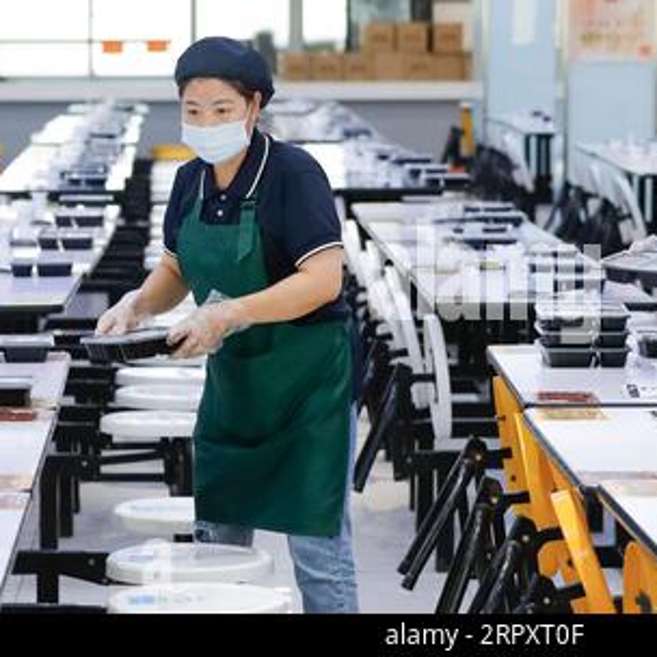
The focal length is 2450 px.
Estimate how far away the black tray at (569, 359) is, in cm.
562.9
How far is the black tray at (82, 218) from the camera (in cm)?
935.2
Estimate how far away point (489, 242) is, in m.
8.66
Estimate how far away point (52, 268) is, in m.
7.55
